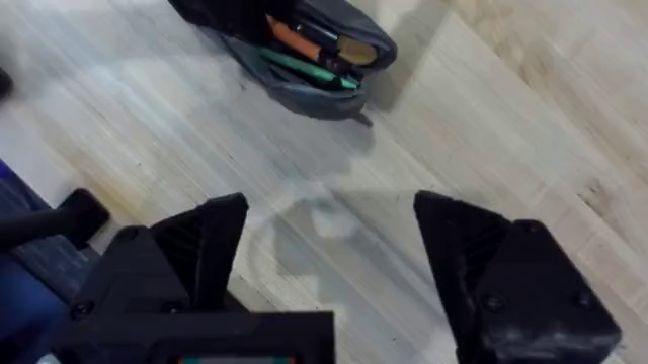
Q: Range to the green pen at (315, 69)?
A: 35.9 cm
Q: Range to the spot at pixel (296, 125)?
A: 39.3 cm
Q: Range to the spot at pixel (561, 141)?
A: 38.9 cm
